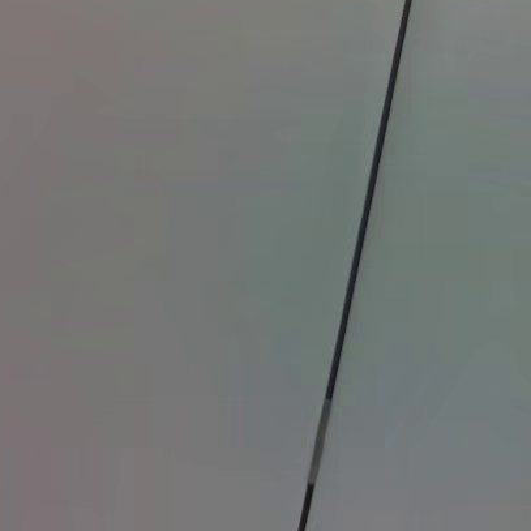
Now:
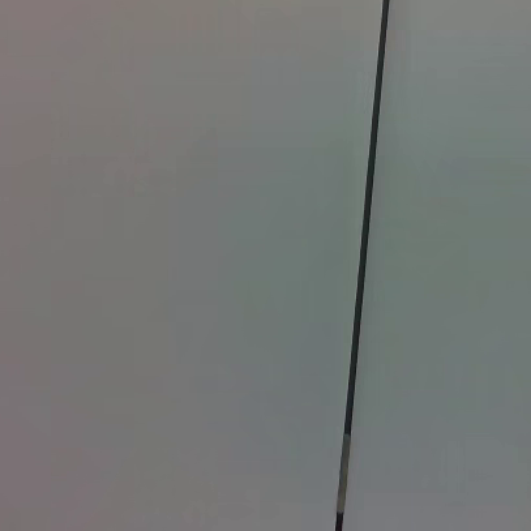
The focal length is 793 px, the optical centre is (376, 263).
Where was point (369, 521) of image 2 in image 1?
[342, 495]
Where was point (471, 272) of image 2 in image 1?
[483, 236]
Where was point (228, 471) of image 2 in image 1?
[193, 425]
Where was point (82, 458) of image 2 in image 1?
[32, 393]
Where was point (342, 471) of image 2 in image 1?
[318, 438]
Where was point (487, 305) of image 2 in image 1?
[496, 275]
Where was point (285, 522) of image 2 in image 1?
[249, 487]
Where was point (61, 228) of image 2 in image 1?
[34, 136]
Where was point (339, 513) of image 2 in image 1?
[310, 484]
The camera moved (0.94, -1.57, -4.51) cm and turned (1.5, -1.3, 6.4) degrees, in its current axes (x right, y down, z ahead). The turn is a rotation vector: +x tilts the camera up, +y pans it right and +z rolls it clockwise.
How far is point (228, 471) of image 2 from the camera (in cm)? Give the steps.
Match in image 1: (193, 425)
Lens distortion: small
With the camera's turn undone = (193, 425) rotated by (-1.5, 1.3, -6.4) degrees = (231, 464)
Disparity in y = 464 - 471 = -7 px, too small to triangulate
Depth: about 46.7 cm
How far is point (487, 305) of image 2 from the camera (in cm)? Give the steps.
Match in image 1: (496, 275)
Lens distortion: small
With the camera's turn undone = (496, 275) rotated by (-1.5, 1.3, -6.4) degrees = (516, 281)
Disparity in x = 516 - 487 = 29 px
Pixels from centre = 516 - 376 = 140 px
Depth = (focal length * move right - pixels from centre * move ahead) / disparity = (793 * 0.94 - 140 * (-4.51)) / 29 = (745.42 - (-631.4)) / 29 = 1376.82 / 29 = 47.5 cm
